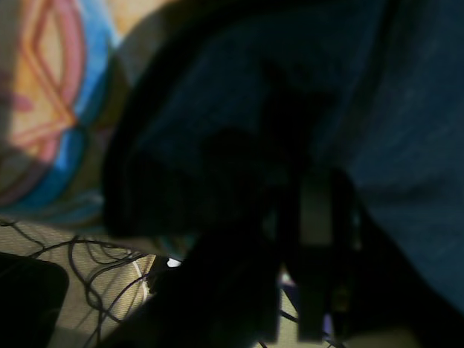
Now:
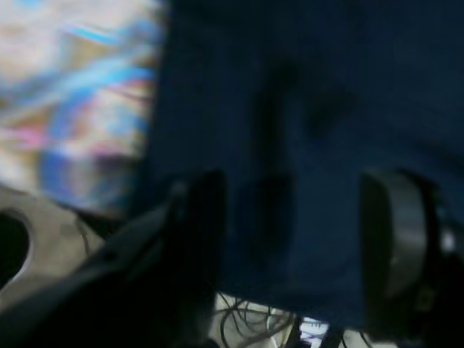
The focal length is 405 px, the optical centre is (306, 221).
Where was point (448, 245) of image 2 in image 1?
on the gripper
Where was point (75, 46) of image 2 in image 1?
out of view
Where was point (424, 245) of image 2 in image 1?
on the gripper
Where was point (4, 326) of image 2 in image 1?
on the gripper
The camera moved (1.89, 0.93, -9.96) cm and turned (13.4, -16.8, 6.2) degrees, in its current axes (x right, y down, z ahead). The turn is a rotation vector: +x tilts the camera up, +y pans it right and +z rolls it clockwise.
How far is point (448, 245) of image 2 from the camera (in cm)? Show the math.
Match in image 1: it moves with the camera, so can't triangulate
Estimated depth: about 8.3 cm
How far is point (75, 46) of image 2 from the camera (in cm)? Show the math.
Match in image 1: out of view, so can't triangulate
Estimated depth: about 16.4 cm
